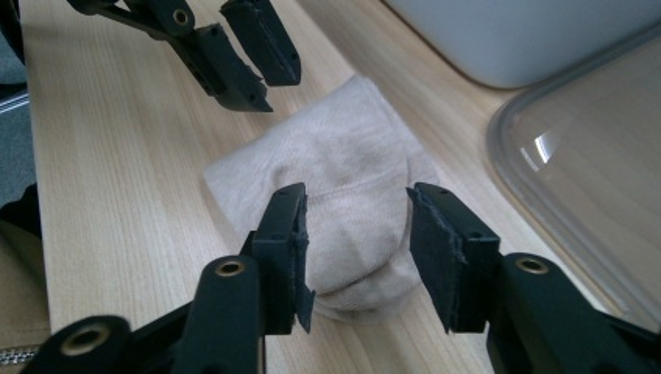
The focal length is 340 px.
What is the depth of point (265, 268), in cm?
6.8
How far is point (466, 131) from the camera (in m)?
0.17
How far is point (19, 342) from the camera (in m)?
0.14
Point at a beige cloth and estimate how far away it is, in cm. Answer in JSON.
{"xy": [345, 148], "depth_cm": 13.1}
